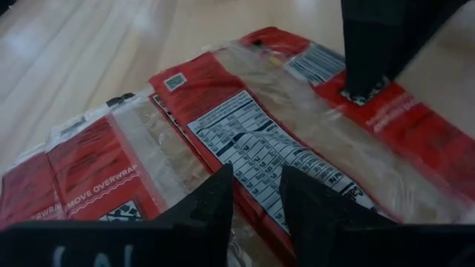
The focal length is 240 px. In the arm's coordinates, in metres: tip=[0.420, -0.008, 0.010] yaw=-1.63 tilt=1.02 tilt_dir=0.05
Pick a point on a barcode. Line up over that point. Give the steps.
Barcode: pixel (177, 80)
Spot straight below the gripper: (261, 178)
Error right in the image: about -0.052 m
Error up in the image: about 0.075 m
Image right, in the arm's axes = (cos(yaw), sin(yaw)) = (cos(-1.63), sin(-1.63)) = (-0.059, -0.998)
Image up, in the arm's axes = (-sin(yaw), cos(yaw)) = (0.998, -0.059)
Move = error right * image right + error up * image up = -0.052 * (-0.059, -0.998) + 0.075 * (0.998, -0.059) = (0.078, 0.047) m
Target = tip + move = (0.420, -0.008) + (0.078, 0.047) = (0.498, 0.039) m
Distance to move = sqrt(0.078^2 + 0.047^2) = 0.091 m
Lined up before moving (within 0.02 m)? 0.091 >= 0.02, so no
